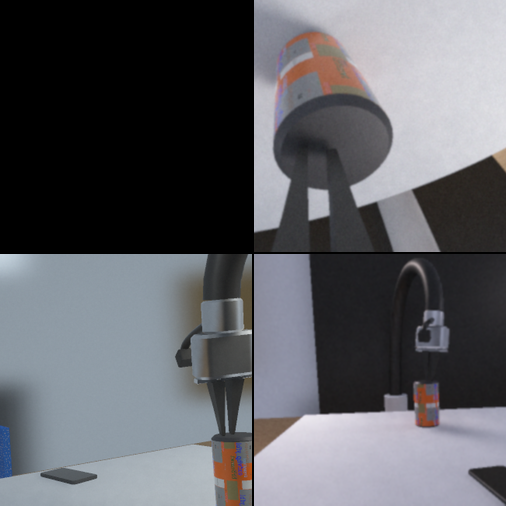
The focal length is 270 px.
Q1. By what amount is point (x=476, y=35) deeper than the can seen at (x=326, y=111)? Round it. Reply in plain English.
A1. by 15 centimetres

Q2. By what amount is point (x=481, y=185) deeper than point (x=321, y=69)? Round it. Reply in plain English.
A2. by 55 centimetres

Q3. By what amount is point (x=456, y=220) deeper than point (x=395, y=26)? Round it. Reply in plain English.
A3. by 40 centimetres

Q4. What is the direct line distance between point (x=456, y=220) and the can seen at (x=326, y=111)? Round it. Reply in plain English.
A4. The distance is about 61 centimetres.

